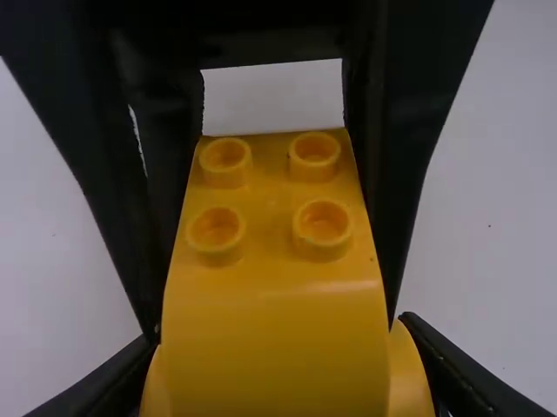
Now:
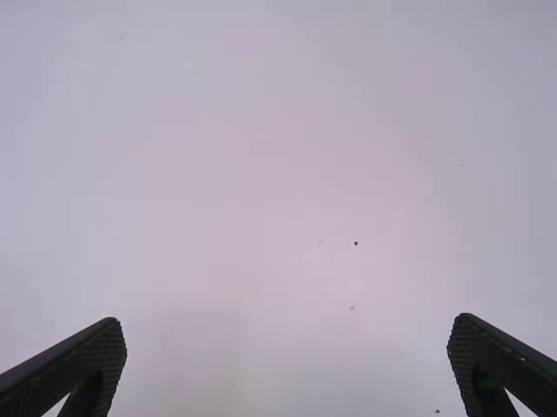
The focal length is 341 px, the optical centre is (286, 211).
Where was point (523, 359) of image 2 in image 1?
on the gripper
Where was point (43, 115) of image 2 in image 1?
out of view
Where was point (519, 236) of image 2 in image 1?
out of view
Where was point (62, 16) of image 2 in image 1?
out of view
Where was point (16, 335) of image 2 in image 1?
out of view
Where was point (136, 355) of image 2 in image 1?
out of view
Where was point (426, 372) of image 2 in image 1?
out of view
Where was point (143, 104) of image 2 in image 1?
out of view
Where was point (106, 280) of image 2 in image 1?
out of view
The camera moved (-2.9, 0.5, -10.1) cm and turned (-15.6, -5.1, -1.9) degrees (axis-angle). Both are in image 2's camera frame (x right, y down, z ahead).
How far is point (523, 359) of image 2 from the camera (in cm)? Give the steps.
Match in image 1: it moves with the camera, so can't triangulate
Estimated depth ≈ 6.7 cm
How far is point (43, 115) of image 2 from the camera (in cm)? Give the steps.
Match in image 1: out of view, so can't triangulate
Estimated depth ≈ 26.4 cm
